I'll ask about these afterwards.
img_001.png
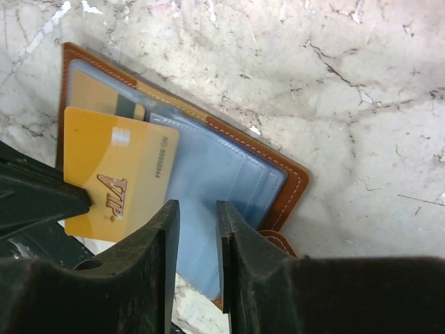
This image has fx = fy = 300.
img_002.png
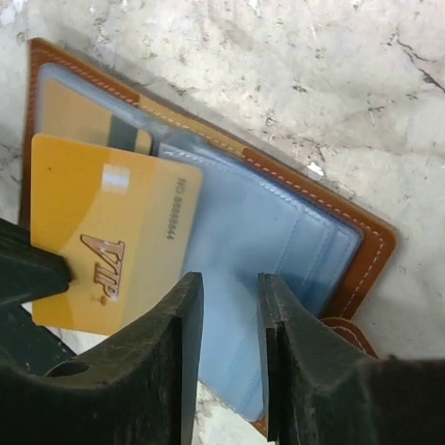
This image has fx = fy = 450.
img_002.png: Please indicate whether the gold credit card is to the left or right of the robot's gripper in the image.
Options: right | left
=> left
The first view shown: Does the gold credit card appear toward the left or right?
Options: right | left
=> left
